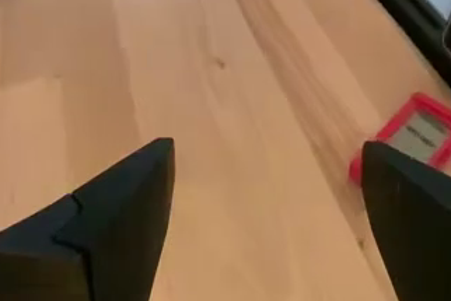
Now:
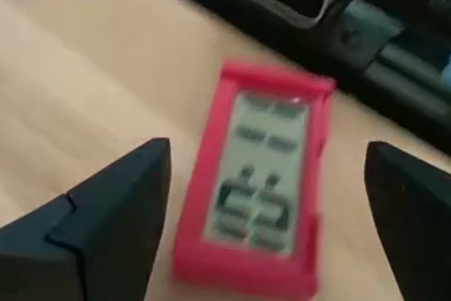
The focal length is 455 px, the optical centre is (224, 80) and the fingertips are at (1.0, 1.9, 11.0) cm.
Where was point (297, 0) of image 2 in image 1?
out of view
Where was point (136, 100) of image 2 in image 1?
[362, 92]
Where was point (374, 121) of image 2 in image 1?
out of view
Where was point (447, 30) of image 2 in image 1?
out of view
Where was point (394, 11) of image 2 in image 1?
out of view
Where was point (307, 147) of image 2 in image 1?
[439, 150]
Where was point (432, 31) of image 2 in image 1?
out of view
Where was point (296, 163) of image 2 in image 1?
[430, 153]
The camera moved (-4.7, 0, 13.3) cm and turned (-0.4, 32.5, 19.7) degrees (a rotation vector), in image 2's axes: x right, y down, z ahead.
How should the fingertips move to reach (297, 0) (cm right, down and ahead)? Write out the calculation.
Match in image 1: out of view, so can't triangulate
Depth ≈ 15.3 cm
Right of the camera = (x − centre x) × depth ÷ focal length = (297 − 224) × 15.3 ÷ 455 = 2.5 cm
Down from the camera = (y − centre y) × depth ÷ focal length = (0 − 80) × 15.3 ÷ 455 = -2.7 cm
From the fingertips = (right, down, depth) − fingertips = (2.5, -2.7, 15.3) − (1.0, 1.9, 11.0) = (1.5, -4.6, 4.3) cm
Between the fingers? no
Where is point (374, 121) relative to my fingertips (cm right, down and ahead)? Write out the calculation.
Match in image 1: out of view, so can't triangulate
Depth ≈ 15.1 cm
Right of the camera = (x − centre x) × depth ÷ focal length = (374 − 224) × 15.1 ÷ 455 = 5.0 cm
Down from the camera = (y − centre y) × depth ÷ focal length = (121 − 80) × 15.1 ÷ 455 = 1.4 cm
From the fingertips = (right, down, depth) − fingertips = (5.0, 1.4, 15.1) − (1.0, 1.9, 11.0) = (4.0, -0.5, 4.1) cm
Between the fingers? no
